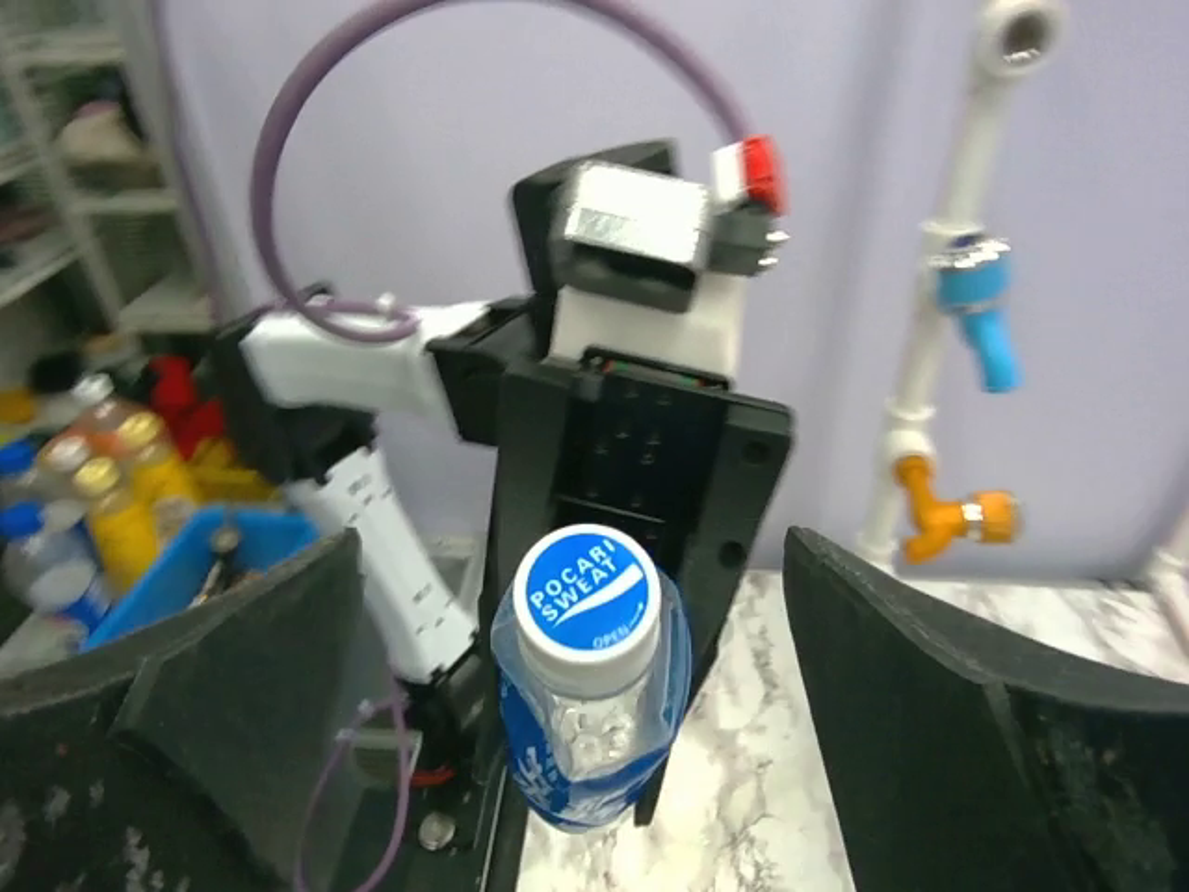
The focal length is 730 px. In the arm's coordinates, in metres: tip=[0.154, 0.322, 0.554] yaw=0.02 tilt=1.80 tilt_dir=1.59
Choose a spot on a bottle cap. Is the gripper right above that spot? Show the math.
Bottle cap: pixel (587, 591)
Going straight down, the gripper lands at: (571, 546)
Offset right in the image ≈ 0.004 m
Offset up in the image ≈ -0.011 m
Image right, in the arm's axes = (cos(yaw), sin(yaw)) = (cos(0.02), sin(0.02)) = (1.000, 0.020)
Image up, in the arm's axes = (-sin(yaw), cos(yaw)) = (-0.020, 1.000)
Move = offset right × image right + offset up × image up = 0.004 × (1.000, 0.020) + (-0.011) × (-0.020, 1.000) = (0.004, -0.011) m
New position = tip + move = (0.154, 0.322) + (0.004, -0.011) = (0.158, 0.311) m
Length of the move = √(0.004² + (-0.011)²) = 0.012 m
Lined up (within 0.02 m)? 0.012 < 0.02, so yes
